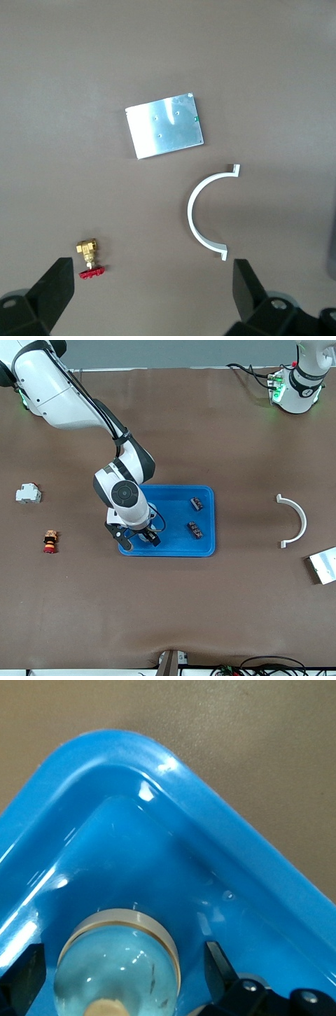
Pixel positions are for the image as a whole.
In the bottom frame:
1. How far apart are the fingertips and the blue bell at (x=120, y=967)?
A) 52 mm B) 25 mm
A) 52 mm
